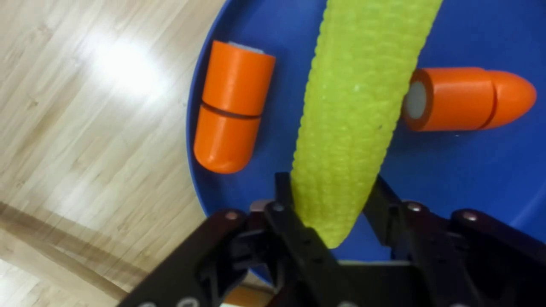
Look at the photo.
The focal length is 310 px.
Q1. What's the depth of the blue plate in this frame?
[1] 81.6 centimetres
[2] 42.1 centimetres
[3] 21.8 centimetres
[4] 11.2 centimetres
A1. [3]

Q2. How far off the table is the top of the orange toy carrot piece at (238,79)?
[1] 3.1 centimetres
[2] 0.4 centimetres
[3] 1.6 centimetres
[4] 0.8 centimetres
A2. [1]

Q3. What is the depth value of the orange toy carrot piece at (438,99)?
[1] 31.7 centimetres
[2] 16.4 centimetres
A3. [2]

